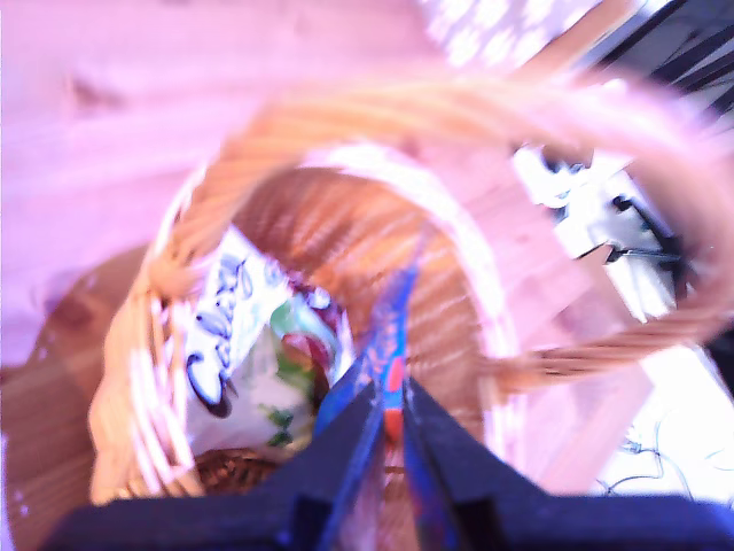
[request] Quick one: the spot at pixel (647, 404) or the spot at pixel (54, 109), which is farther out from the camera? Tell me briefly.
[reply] I'd go with the spot at pixel (647, 404).
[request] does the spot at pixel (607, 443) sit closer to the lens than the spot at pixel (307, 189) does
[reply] No
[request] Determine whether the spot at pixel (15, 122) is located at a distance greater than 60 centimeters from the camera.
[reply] No
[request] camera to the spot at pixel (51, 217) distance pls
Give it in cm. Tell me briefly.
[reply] I'd say 28.8 centimeters.
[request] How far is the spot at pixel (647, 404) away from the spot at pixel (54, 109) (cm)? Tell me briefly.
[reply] Close to 57.4 centimeters.
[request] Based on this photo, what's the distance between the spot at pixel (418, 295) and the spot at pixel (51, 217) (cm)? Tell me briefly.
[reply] 20.8 centimeters
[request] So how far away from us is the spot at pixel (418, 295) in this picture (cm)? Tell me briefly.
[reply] Looks like 29.2 centimeters.
